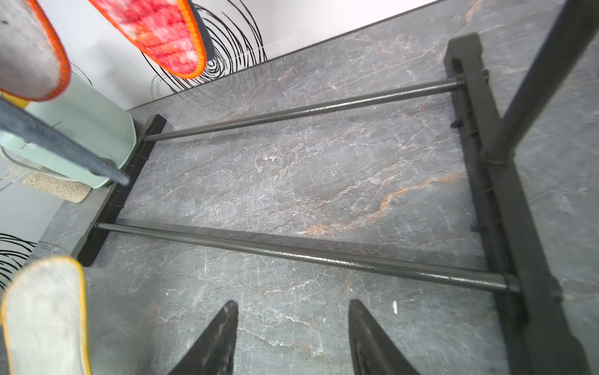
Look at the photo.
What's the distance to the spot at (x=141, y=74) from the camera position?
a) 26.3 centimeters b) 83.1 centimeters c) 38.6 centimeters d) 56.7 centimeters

d

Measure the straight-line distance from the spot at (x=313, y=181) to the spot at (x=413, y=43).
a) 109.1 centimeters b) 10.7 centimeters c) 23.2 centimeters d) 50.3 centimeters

c

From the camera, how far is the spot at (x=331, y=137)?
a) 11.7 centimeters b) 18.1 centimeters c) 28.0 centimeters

c

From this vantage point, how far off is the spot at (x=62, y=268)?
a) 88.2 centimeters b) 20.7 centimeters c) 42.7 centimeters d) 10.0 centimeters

b

